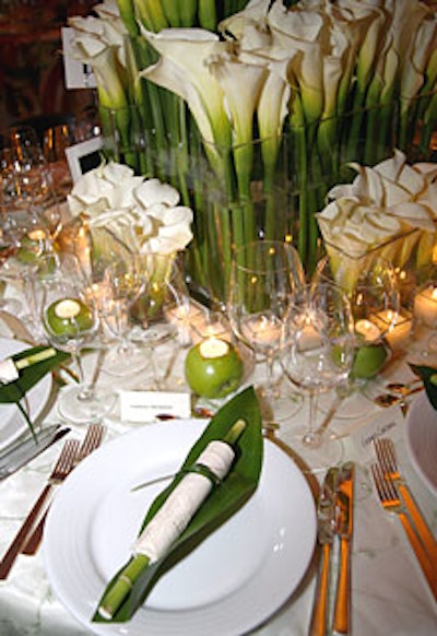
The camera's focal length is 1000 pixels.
The real width of the wine glass at (319,361) is roughly 69 millimetres.
The image puts the green leaf wrap at (213,503) at a depth of 863 millimetres.
The true length of the wine glass at (319,361), not its pixel size, is 185 millimetres.
